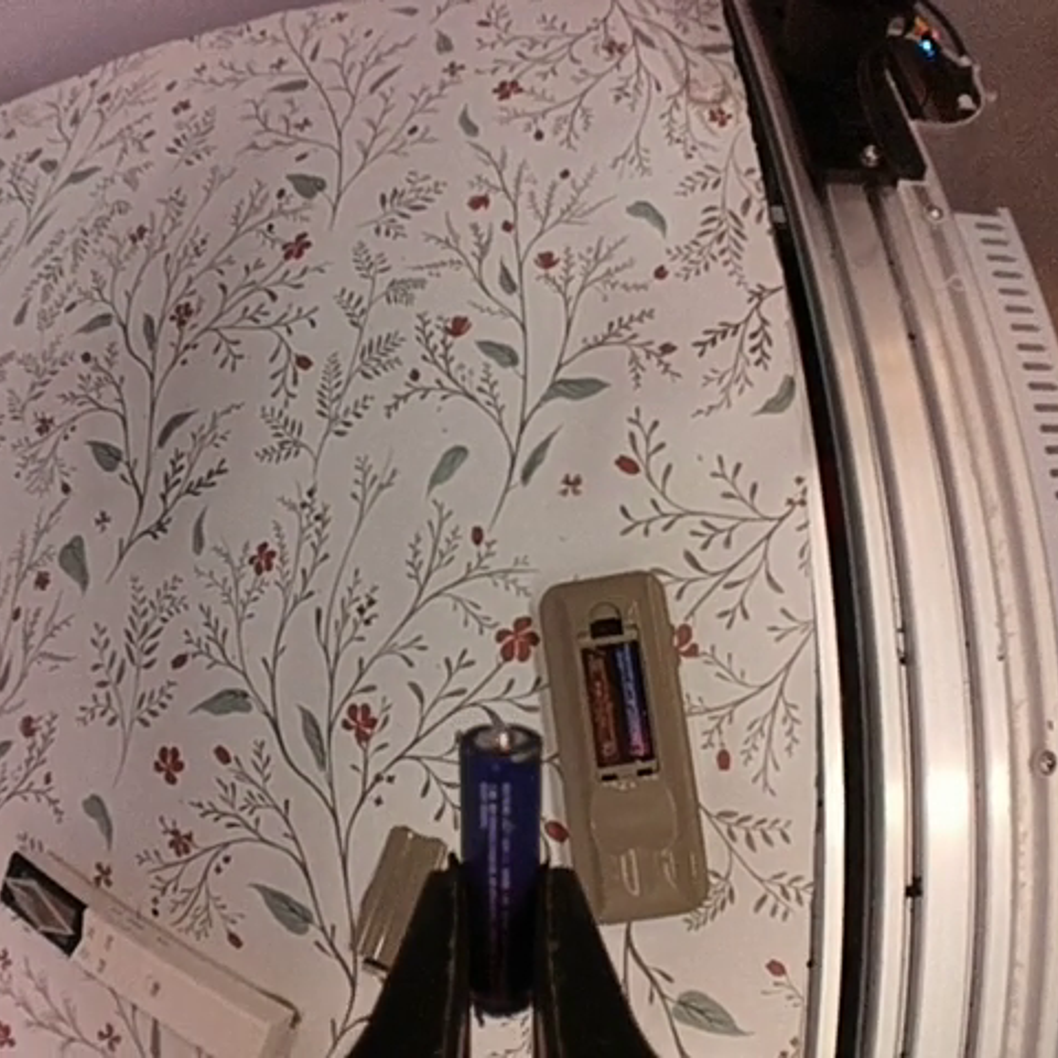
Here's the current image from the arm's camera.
Question: What's the minimum gripper opening that fits around the small taupe plastic cover at 624,754?
Answer: 1.9 in

Question: Which lies at the greater depth: the small taupe plastic cover at 624,754 or the battery at 501,754?
Answer: The small taupe plastic cover

